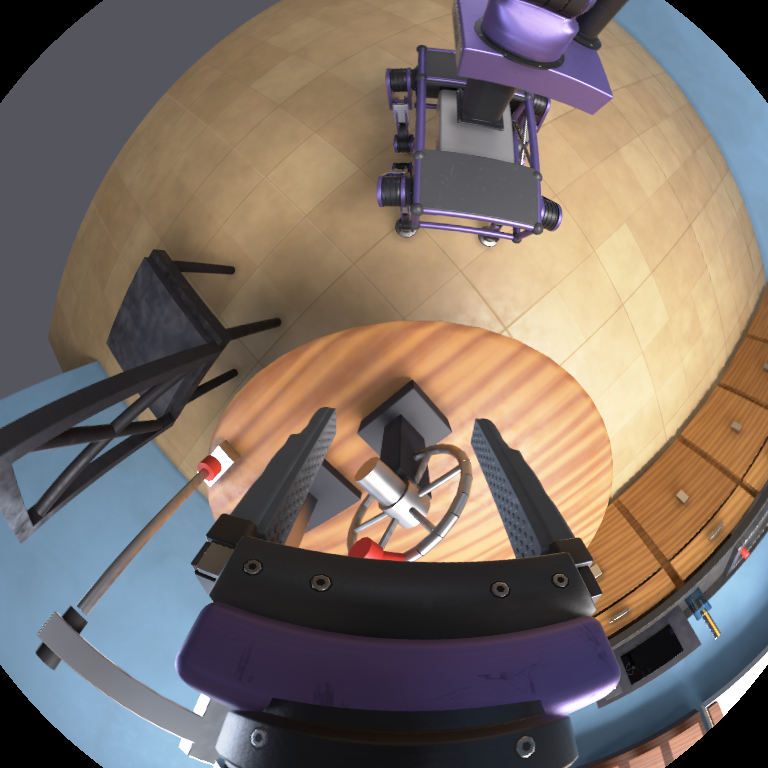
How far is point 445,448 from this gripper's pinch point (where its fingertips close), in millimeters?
166

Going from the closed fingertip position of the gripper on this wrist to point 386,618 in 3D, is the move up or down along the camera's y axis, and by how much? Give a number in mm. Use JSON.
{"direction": "down", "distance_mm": 18}

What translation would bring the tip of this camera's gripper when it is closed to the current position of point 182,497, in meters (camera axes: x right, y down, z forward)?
(-0.297, 0.135, 0.147)

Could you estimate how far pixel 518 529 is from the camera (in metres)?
0.08

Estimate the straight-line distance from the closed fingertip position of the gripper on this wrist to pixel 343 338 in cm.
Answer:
33.2

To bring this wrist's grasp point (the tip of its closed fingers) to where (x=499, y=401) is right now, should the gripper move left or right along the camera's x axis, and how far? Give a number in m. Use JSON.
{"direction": "right", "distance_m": 0.195}

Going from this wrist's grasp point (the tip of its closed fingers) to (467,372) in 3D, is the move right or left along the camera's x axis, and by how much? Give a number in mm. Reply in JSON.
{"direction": "right", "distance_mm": 130}

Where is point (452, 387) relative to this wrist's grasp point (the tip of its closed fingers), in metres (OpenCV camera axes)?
(0.105, -0.019, 0.317)

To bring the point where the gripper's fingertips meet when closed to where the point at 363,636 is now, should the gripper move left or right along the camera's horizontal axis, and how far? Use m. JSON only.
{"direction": "left", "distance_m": 0.016}

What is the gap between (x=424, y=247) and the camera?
3.589 ft

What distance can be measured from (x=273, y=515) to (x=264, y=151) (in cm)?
156.3

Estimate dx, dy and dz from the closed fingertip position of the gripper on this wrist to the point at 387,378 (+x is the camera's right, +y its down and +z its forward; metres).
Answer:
(-0.006, -0.034, 0.320)

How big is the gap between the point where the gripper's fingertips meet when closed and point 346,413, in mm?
354

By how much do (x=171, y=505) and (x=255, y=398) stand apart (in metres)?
0.27

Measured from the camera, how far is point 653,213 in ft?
2.90

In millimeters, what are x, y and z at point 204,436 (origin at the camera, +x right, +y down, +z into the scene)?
(-1063, 311, 1449)

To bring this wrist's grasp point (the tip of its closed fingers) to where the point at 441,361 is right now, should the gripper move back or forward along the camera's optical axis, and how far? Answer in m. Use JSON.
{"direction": "forward", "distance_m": 0.305}

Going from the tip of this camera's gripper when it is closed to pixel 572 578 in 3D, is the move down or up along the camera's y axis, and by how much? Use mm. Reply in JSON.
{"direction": "down", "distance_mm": 19}

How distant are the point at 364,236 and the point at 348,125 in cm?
59.2

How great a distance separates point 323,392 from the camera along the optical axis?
0.50 metres
